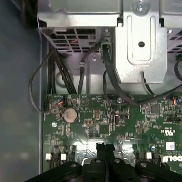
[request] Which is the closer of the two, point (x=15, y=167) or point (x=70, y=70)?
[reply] Point (x=15, y=167)
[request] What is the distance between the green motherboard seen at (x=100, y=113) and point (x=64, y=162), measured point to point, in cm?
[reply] 8.4 centimeters
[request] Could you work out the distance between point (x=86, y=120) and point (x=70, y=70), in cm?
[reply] 8.2 centimeters
